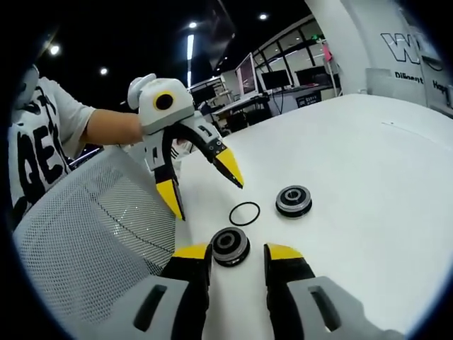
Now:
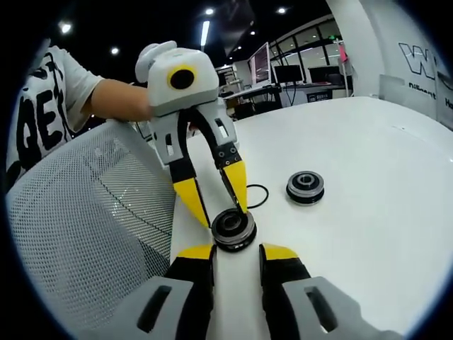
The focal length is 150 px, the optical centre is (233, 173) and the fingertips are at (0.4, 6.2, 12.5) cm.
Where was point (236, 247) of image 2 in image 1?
[233, 262]
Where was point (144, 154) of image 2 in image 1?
[139, 177]
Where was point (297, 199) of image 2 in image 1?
[287, 214]
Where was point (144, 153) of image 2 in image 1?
[139, 176]
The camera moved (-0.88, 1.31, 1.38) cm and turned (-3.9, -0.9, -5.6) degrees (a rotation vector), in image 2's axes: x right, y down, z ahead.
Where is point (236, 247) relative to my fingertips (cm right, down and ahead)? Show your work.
Same point in image 1: (233, 262)
Lens distortion: too large to triangulate
Depth by eye ≈ 12.1 cm
Right of the camera ≈ 0.3 cm
Down from the camera ≈ 6.4 cm
From the fingertips = (right, down, depth) - fingertips = (0.3, 6.4, 12.1) - (0.4, 6.2, 12.5) = (-0.1, 0.2, -0.4) cm
Would closing now pinch that exact spot? yes
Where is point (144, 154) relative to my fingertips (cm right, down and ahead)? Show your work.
Same point in image 1: (139, 177)
Lens distortion: too large to triangulate
Depth by eye ≈ 25.5 cm
Right of the camera ≈ -17.3 cm
Down from the camera ≈ -3.9 cm
From the fingertips = (right, down, depth) - fingertips = (-17.3, -3.9, 25.5) - (0.4, 6.2, 12.5) = (-17.7, -10.1, 13.0) cm
Would closing now pinch that exact spot? no
